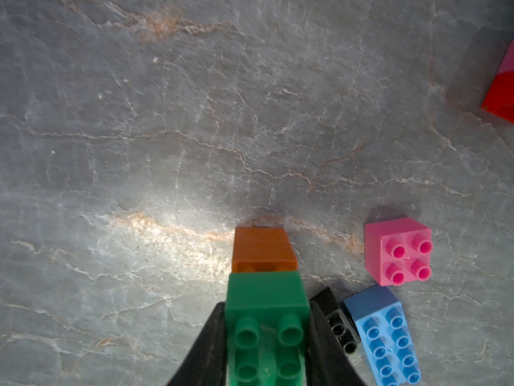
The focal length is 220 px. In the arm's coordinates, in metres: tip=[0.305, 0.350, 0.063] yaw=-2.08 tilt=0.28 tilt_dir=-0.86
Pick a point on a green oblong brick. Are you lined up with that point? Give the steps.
Green oblong brick: at (266, 292)
Spot straight below the gripper: (264, 317)
Offset right in the picture ≈ 0.000 m
Offset up in the picture ≈ 0.015 m
Picture right, in the arm's axes = (cos(yaw), sin(yaw)) = (cos(-2.08), sin(-2.08)) = (-0.487, -0.873)
Picture up, in the arm's axes = (-sin(yaw), cos(yaw)) = (0.873, -0.487)
Move = offset right × picture right + offset up × picture up = 0.000 × (-0.487, -0.873) + 0.015 × (0.873, -0.487) = (0.013, -0.007) m
Goal = tip + move = (0.305, 0.350) + (0.013, -0.007) = (0.318, 0.343) m
Distance to move = √(0.013² + (-0.007)²) = 0.015 m
Lined up (within 0.02 m)? 0.015 < 0.02, so yes
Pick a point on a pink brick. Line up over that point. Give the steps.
Pink brick: at (397, 251)
Spot straight below the gripper: (264, 317)
Offset right in the picture ≈ 0.081 m
Offset up in the picture ≈ 0.010 m
Picture right, in the arm's axes = (cos(yaw), sin(yaw)) = (cos(-2.08), sin(-2.08)) = (-0.487, -0.873)
Picture up, in the arm's axes = (-sin(yaw), cos(yaw)) = (0.873, -0.487)
Move = offset right × picture right + offset up × picture up = 0.081 × (-0.487, -0.873) + 0.010 × (0.873, -0.487) = (-0.031, -0.076) m
Goal = tip + move = (0.305, 0.350) + (-0.031, -0.076) = (0.274, 0.274) m
Distance to move = √((-0.031)² + (-0.076)²) = 0.082 m
Lined up before moving (within 0.02 m)? 0.082 ≥ 0.02, so no
